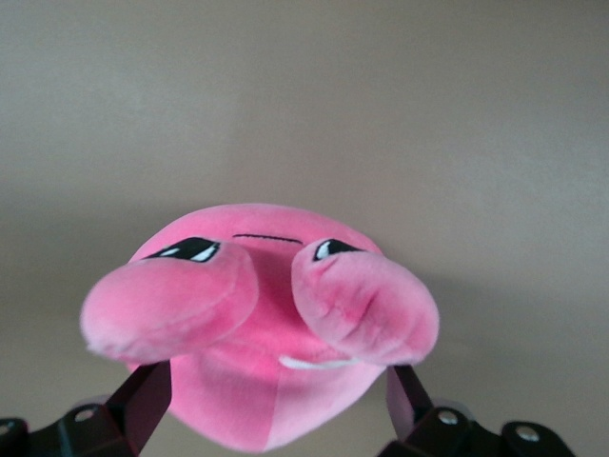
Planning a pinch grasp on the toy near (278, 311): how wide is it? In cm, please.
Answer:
17.5 centimetres
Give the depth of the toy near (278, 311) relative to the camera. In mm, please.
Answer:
201 millimetres
